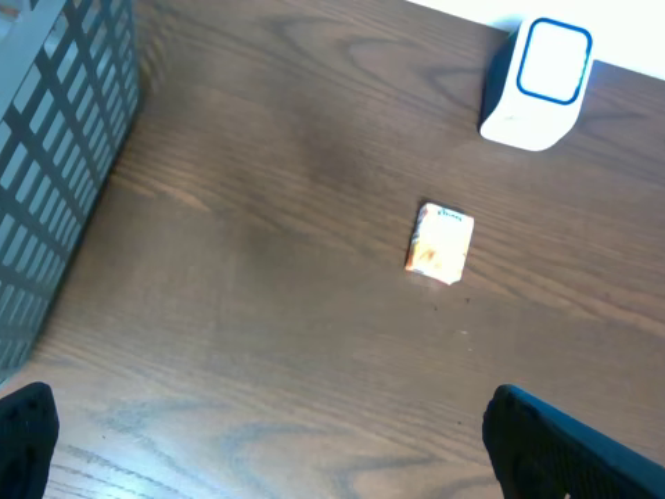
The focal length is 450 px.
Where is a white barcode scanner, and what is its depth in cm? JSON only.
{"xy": [539, 69], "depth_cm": 48.0}
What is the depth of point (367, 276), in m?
0.48
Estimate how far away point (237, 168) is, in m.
0.49
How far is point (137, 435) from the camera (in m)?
0.42
